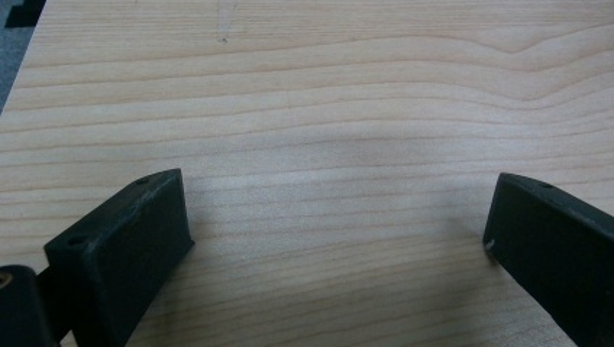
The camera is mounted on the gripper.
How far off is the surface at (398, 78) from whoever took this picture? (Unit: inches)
Approximately 5.5 in.

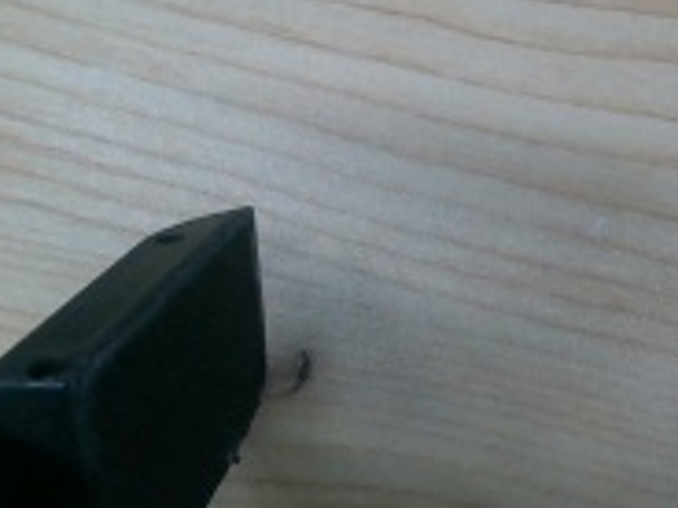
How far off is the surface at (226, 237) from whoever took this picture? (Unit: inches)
Approximately 3.4 in.

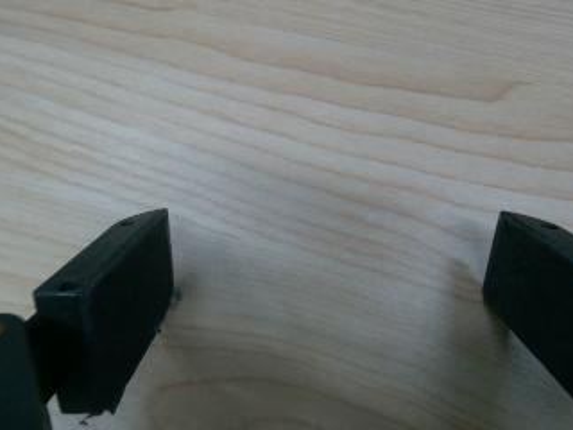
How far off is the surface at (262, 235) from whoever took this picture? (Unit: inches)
Approximately 4.4 in.

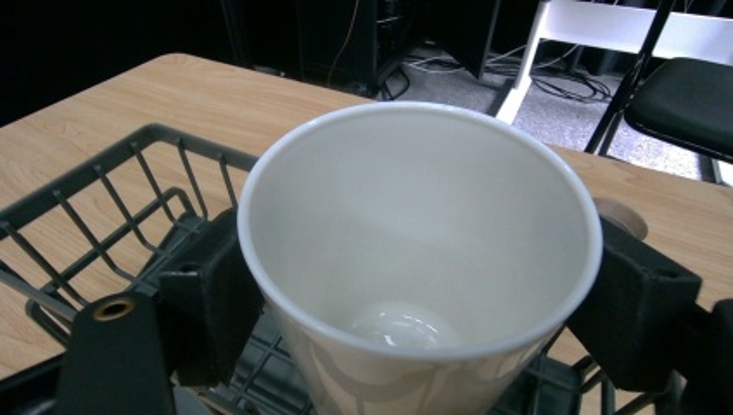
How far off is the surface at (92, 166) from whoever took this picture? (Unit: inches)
Approximately 6.6 in.

